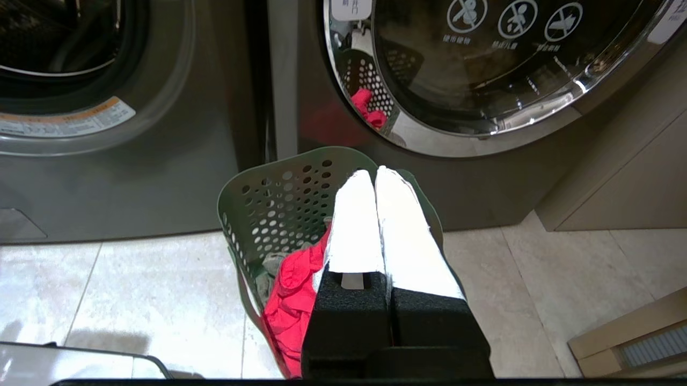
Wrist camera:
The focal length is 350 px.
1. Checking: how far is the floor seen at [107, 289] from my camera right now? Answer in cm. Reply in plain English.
The camera sees the floor seen at [107, 289] at a depth of 74.3 centimetres.
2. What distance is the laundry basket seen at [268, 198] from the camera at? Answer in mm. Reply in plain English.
The camera is separated from the laundry basket seen at [268, 198] by 655 millimetres.
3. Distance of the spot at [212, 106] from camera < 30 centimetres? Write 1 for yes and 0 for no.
0
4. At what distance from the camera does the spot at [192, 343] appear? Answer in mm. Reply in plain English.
From the lens, the spot at [192, 343] is about 697 millimetres away.
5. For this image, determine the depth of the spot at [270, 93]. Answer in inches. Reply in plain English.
In camera coordinates, the spot at [270, 93] has a depth of 22.9 inches.
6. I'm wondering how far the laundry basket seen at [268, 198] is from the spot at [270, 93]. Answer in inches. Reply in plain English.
The direct distance between the spot at [270, 93] and the laundry basket seen at [268, 198] works out to 7.6 inches.
